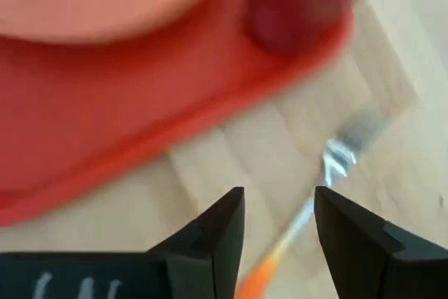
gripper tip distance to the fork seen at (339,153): 136 millimeters.
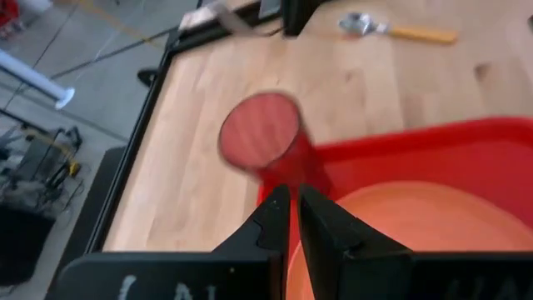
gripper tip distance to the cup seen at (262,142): 197 millimeters.
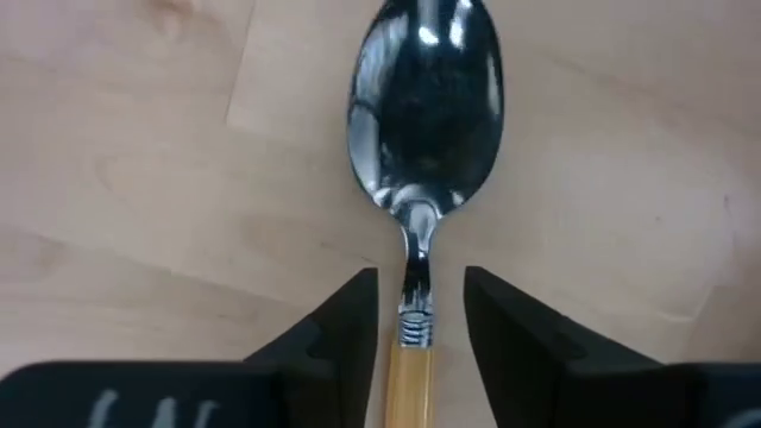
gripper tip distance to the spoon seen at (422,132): 42 millimeters.
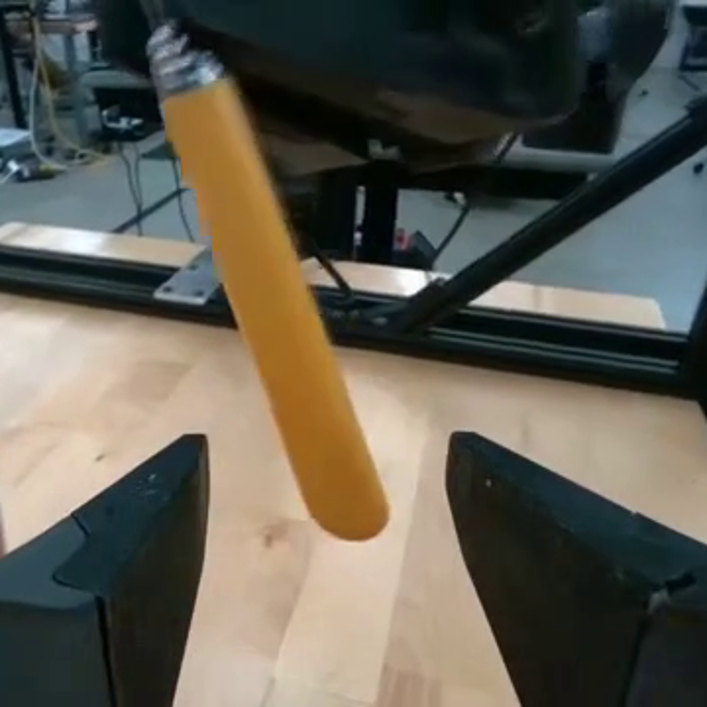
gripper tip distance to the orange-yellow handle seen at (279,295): 31 millimeters.
